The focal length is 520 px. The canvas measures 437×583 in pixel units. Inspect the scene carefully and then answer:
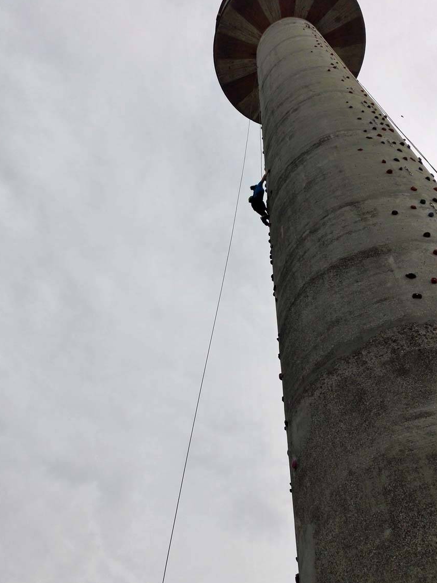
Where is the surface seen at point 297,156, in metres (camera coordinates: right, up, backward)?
(1.10, 1.89, -7.23)

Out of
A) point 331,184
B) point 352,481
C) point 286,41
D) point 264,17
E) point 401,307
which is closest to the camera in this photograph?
point 352,481

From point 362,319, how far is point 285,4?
1567 cm

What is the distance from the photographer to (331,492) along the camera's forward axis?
3.66m

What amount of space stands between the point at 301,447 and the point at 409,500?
1.27 m

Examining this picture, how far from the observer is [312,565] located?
11.9 feet

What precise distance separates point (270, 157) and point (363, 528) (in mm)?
6314

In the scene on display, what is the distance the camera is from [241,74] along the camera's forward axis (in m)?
19.8

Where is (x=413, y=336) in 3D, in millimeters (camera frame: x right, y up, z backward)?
(1504, -345, -3981)

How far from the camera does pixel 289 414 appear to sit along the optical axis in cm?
481

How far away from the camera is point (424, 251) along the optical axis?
477cm

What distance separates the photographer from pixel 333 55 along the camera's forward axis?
11570 millimetres

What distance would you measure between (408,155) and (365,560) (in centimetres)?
535

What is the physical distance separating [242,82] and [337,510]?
19245mm

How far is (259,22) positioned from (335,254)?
14.8 metres

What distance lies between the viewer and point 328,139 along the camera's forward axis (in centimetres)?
703

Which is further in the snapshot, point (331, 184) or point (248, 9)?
point (248, 9)

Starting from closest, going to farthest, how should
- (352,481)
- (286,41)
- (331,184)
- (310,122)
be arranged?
1. (352,481)
2. (331,184)
3. (310,122)
4. (286,41)

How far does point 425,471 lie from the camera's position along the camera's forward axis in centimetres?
320

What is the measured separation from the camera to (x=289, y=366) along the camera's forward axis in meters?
5.06

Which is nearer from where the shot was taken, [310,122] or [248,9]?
[310,122]

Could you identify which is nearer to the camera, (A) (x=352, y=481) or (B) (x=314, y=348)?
(A) (x=352, y=481)

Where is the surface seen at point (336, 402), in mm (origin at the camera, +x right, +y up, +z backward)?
(926, -873, -4064)
